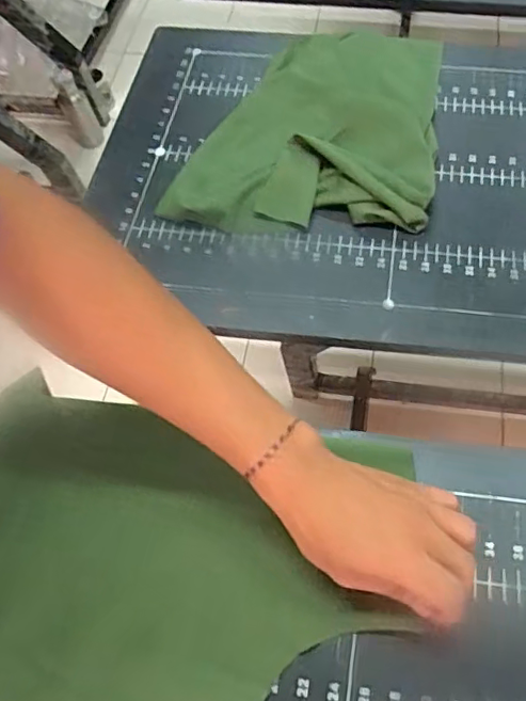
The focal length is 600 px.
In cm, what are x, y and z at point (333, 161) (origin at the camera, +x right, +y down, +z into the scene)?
(7.0, -18.4, 57.0)

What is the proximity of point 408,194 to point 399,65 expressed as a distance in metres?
0.193

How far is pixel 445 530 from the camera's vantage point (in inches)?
14.99

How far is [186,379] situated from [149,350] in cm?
2.8

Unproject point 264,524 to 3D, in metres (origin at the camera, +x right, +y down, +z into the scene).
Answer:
(0.004, 0.124, 0.449)

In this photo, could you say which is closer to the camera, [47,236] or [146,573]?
[47,236]

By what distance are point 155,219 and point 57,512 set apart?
0.273 meters

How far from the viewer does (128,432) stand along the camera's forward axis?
497mm

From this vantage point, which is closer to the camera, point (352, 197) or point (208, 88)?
point (352, 197)

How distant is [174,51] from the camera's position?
70.7 centimetres

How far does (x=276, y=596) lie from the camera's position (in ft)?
1.407

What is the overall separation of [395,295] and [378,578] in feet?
0.797

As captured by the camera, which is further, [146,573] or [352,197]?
[352,197]

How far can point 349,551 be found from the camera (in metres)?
0.378

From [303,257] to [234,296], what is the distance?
2.96 inches

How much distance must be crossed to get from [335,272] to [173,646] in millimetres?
318

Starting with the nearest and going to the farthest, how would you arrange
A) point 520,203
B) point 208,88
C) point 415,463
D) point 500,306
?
1. point 415,463
2. point 500,306
3. point 520,203
4. point 208,88

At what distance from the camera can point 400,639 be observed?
1.330ft

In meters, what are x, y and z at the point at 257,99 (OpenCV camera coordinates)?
(-0.002, -0.269, 0.638)

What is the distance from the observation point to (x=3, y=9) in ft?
4.782

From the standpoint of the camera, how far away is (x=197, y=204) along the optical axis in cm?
58.0

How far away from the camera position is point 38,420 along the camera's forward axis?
51.1 centimetres

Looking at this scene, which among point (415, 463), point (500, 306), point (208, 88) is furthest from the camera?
point (208, 88)
